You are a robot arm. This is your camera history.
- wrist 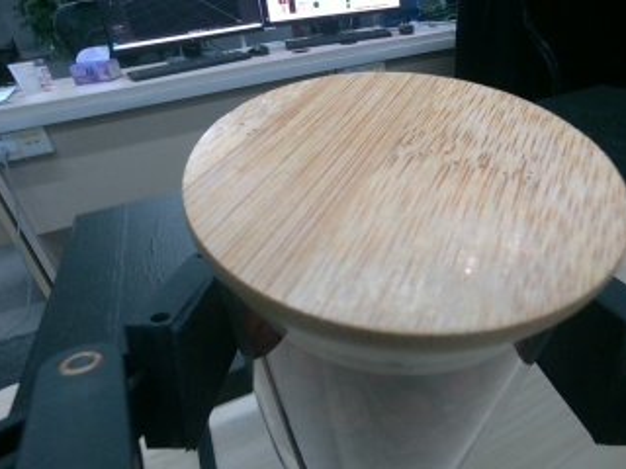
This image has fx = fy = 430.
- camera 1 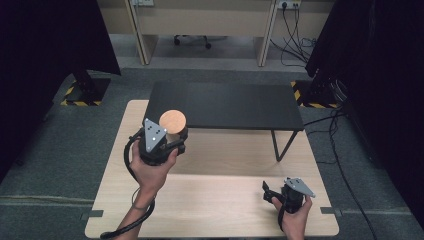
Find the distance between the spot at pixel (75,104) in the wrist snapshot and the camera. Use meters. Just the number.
1.40
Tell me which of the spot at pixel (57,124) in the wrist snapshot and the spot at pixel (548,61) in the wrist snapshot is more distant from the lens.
spot at pixel (57,124) in the wrist snapshot
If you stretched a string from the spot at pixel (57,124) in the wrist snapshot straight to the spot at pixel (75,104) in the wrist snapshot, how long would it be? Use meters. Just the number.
0.09
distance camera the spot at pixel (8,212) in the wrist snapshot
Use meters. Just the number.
1.47
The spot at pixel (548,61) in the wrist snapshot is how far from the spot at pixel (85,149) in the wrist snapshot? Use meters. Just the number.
1.49
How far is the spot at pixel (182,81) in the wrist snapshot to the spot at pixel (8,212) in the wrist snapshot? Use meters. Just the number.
0.72
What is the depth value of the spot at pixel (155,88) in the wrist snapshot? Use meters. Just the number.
1.44
